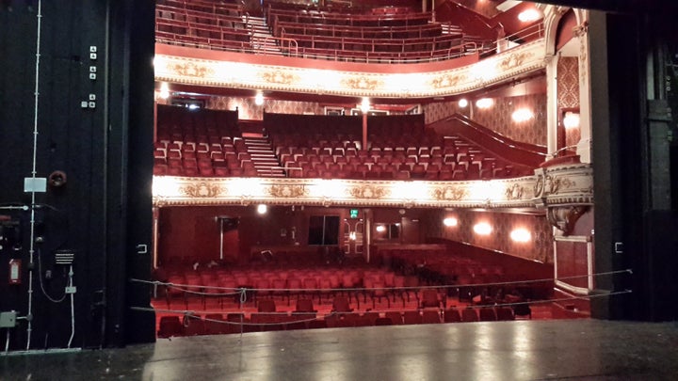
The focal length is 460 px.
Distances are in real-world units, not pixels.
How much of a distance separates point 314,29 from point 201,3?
13.7 ft

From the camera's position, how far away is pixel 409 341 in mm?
4488

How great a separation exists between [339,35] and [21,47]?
12.9m

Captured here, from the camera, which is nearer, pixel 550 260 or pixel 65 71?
pixel 65 71

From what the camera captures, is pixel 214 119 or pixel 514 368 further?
pixel 214 119

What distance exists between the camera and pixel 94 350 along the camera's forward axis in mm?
4160

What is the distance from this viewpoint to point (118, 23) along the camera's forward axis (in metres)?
4.40

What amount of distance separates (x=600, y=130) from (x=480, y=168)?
557 cm

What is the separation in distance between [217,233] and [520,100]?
9.41 meters

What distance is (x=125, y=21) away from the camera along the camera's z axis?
4418 millimetres

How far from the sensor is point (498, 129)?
13.7m

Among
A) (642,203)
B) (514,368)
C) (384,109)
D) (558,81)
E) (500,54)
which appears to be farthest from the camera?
(384,109)

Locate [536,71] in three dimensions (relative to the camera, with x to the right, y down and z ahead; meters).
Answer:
(4.22, -2.54, 9.95)

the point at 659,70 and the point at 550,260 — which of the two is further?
the point at 550,260

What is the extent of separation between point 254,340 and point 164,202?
20.2ft

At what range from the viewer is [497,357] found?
3961mm

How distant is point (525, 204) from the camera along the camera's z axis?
8.97 metres

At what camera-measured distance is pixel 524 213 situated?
10922 mm

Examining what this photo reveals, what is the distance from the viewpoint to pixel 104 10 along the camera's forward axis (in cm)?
435

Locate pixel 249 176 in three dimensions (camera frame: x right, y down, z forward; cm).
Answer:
(-208, -33, 1073)

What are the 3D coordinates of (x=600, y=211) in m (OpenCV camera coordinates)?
(3.37, 0.27, 6.00)

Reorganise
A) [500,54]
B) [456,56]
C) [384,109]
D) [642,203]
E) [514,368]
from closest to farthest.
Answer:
[514,368] < [642,203] < [500,54] < [456,56] < [384,109]

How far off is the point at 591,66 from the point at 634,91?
2.10 ft
